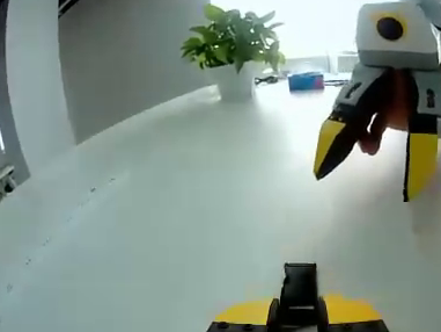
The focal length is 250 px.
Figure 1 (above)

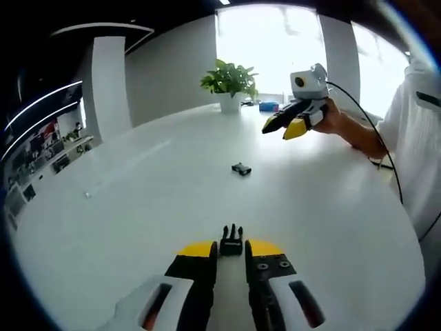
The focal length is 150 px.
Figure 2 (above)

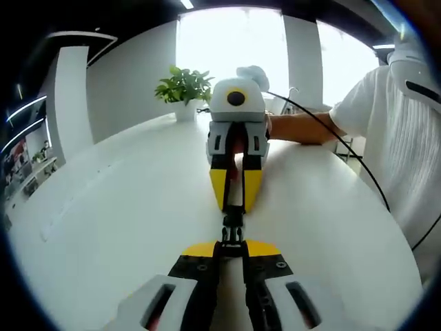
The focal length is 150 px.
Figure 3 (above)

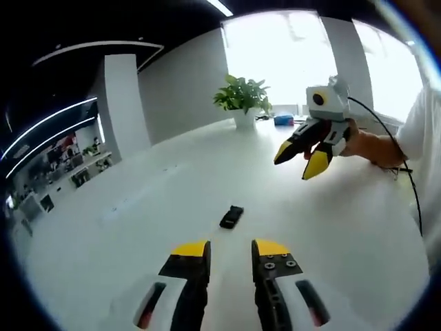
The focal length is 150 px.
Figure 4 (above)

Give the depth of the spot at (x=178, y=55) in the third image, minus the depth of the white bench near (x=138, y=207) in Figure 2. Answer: 144.8 centimetres.
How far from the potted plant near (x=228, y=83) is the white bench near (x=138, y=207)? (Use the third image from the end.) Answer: 81.1 centimetres.
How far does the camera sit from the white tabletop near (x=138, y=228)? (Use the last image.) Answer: 20.8 centimetres.
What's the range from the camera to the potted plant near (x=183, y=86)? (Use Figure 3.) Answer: 67.0 centimetres.
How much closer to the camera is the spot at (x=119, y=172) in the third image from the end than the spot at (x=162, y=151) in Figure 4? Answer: 42.2 centimetres.
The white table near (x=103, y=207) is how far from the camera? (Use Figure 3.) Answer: 17.3 centimetres.
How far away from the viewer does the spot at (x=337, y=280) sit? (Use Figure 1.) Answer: 12.3 centimetres.
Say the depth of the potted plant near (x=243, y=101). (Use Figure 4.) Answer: 76.3 centimetres.
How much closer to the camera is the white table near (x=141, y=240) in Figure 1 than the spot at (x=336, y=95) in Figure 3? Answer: 146.8 centimetres.
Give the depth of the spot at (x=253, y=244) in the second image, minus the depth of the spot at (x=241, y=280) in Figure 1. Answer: -4.7 centimetres.
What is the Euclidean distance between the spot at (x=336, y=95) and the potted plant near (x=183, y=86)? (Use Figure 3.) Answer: 244.5 centimetres.
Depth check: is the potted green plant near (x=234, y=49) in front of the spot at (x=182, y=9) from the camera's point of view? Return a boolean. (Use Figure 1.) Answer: True
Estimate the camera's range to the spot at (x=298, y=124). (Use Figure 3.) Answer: 30.5 centimetres.
